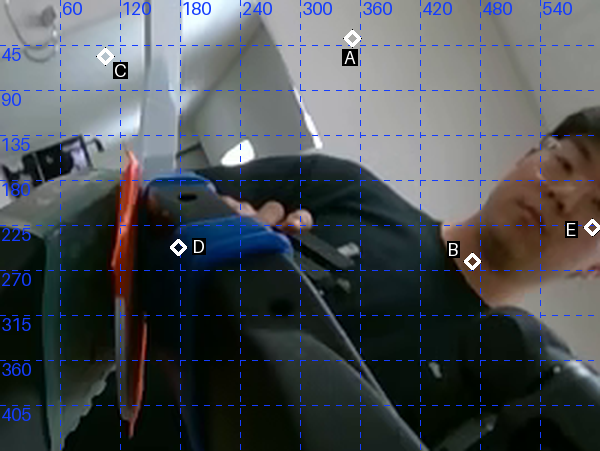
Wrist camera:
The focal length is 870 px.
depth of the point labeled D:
10 centimeters
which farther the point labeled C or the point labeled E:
The point labeled C
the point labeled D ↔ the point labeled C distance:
267 centimeters
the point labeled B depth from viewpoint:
115 centimeters
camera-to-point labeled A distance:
259 centimeters
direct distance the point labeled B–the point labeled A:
156 centimeters
